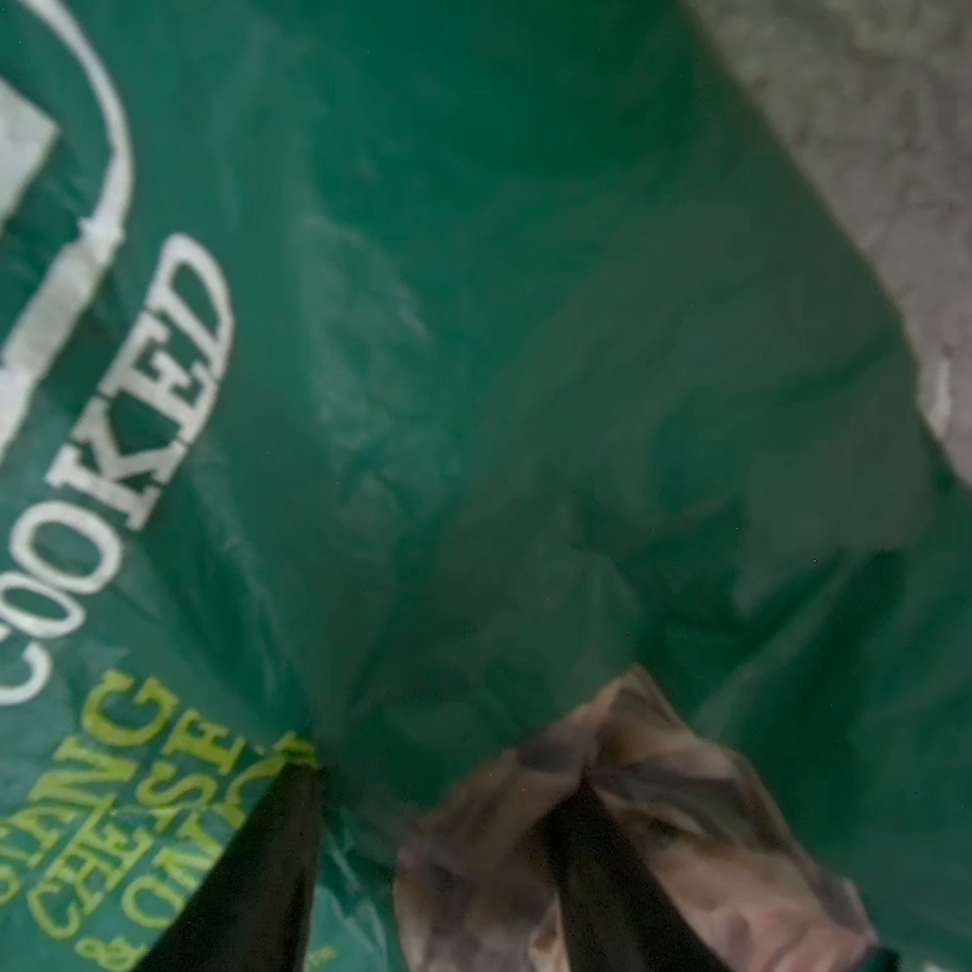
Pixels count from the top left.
- horizontal and vertical fingertip correction for the dark green bag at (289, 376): left: 1.9 cm; up: 6.9 cm
- the dark green bag z-depth: 6.7 cm
